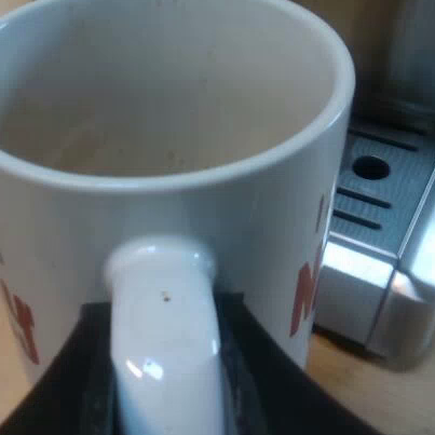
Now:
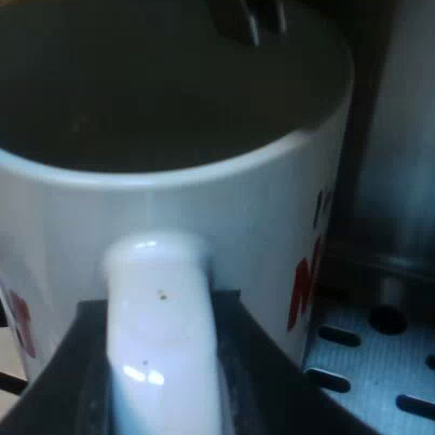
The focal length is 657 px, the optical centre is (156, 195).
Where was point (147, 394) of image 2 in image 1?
moved
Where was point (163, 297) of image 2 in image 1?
moved
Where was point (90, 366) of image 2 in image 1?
on the gripper
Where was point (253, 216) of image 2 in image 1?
moved
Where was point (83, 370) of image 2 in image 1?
on the gripper
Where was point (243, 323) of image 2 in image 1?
on the gripper
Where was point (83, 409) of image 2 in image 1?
on the gripper
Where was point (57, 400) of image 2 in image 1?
on the gripper
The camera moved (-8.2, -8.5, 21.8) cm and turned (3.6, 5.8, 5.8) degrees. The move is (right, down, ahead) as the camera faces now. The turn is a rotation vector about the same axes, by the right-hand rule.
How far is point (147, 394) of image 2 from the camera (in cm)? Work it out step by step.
Same point in image 1: it moved, so can't triangulate
Estimated depth ≈ 8.7 cm
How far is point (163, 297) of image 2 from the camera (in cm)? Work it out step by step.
Same point in image 1: it moved, so can't triangulate
Estimated depth ≈ 10.0 cm
